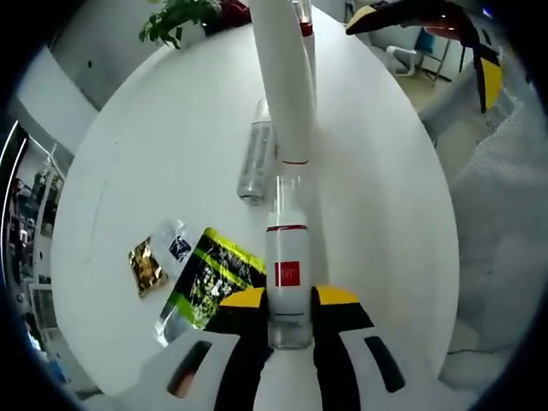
Ignoring perspective, the bigger of the red label located at (x=286, y=270) and the bottle located at (x=288, y=235) is the bottle.
To get the red label located at (x=286, y=270) to the position of the bottle located at (x=288, y=235), move it in camera terms 0.001m to the right, 0.019m up and 0.008m forward.
